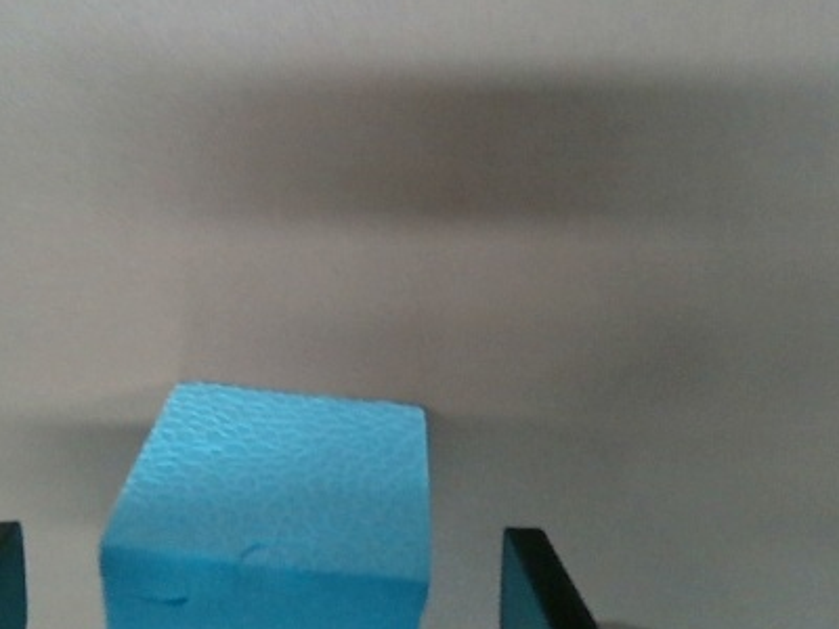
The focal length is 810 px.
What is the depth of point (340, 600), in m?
0.14
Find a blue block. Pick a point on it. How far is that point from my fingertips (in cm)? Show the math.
Where the fingertips would meet: at (270, 546), depth: about 16.4 cm
Blue block: at (265, 552), depth: about 14.6 cm
Forward = object depth - fingertip depth = 14.6 - 16.4 = -1.8 cm
Right of the fingertips: about 0.0 cm
Down from the fingertips: about -0.5 cm
Distance = sqrt(forward^2 + right^2 + down^2) = sqrt((-1.8)^2 + 0.0^2 + (-0.5)^2) = 1.9 cm
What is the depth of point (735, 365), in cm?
18.7
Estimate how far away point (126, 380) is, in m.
0.20
